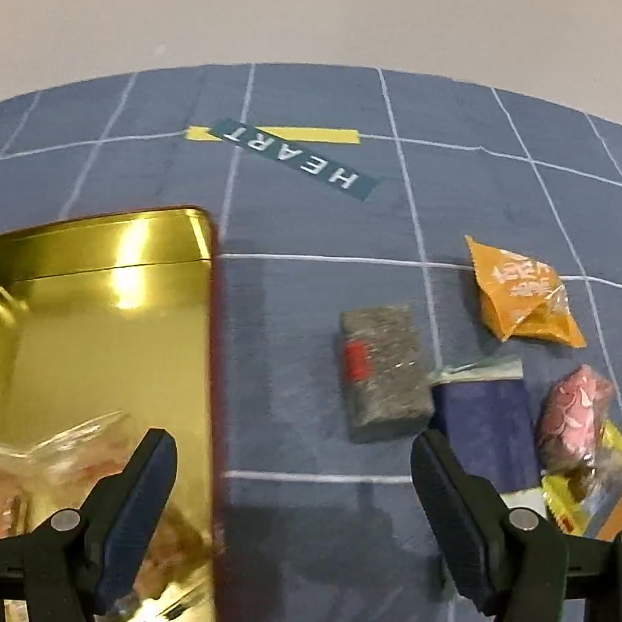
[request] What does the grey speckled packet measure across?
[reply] 3.8cm
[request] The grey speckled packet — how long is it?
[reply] 6.2cm
